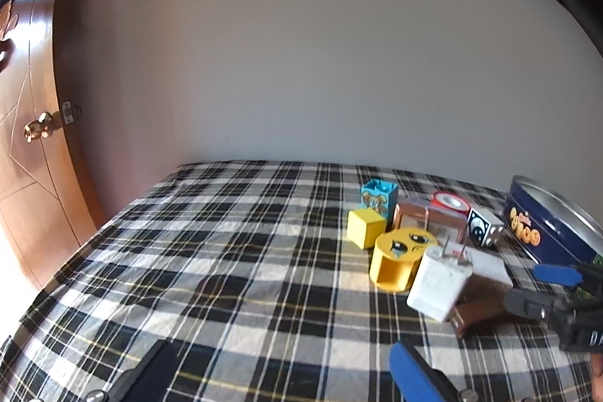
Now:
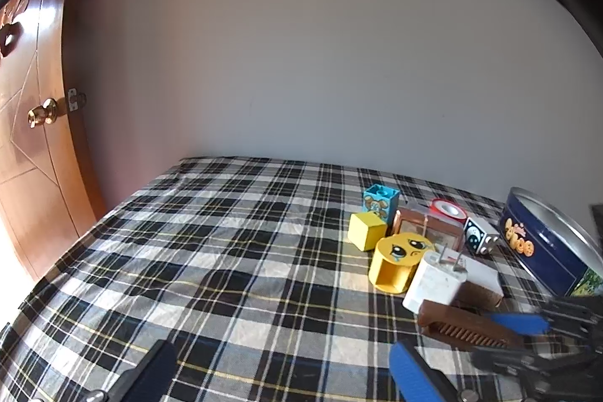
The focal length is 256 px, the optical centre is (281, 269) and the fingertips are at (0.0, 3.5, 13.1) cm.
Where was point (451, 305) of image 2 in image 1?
[457, 300]
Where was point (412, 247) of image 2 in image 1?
[413, 242]
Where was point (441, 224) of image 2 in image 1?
[443, 217]
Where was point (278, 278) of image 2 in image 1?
[275, 281]
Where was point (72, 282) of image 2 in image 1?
[70, 293]
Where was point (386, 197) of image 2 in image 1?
[385, 192]
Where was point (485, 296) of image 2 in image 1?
[493, 289]
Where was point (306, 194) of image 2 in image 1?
[303, 194]
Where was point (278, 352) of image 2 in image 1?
[274, 358]
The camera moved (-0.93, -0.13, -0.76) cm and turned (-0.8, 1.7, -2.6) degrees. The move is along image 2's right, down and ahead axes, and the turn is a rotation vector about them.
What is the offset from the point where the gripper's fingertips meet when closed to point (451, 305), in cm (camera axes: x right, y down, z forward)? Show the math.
Same point in image 1: (457, 300)
Lens distortion: too large to triangulate
Depth: about 19.1 cm
Right of the camera: about 15.1 cm
Down from the camera: about 3.2 cm
Offset = (right, down, depth) - fingertips = (15.1, 3.2, 19.1) - (0.0, 3.5, 13.1) = (15.1, -0.3, 6.0) cm
If I closed now, would that point be between the fingertips? no
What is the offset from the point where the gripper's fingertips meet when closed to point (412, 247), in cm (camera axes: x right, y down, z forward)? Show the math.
Same point in image 1: (413, 242)
Lens distortion: too large to triangulate
Depth: about 20.0 cm
Right of the camera: about 11.2 cm
Down from the camera: about -1.9 cm
Offset = (right, down, depth) - fingertips = (11.2, -1.9, 20.0) - (0.0, 3.5, 13.1) = (11.2, -5.4, 6.9) cm
If I closed now, would that point be between the fingertips? no
